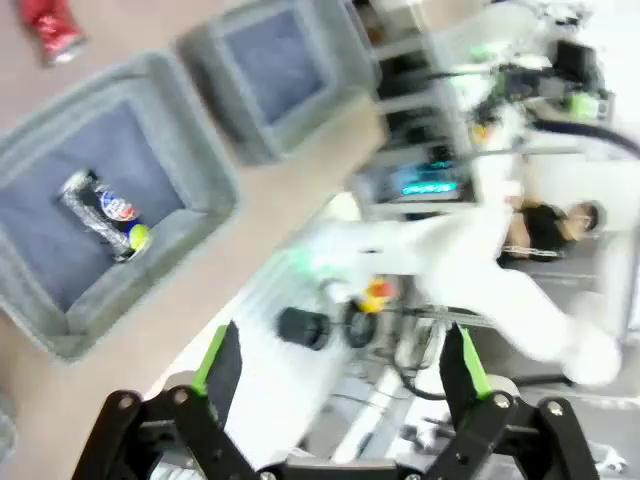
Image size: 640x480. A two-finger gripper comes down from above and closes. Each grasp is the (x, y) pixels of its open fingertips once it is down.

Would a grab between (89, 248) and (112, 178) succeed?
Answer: Yes

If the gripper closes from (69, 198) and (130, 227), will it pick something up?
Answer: No

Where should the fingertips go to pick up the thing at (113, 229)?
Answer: [[82, 237], [122, 193]]

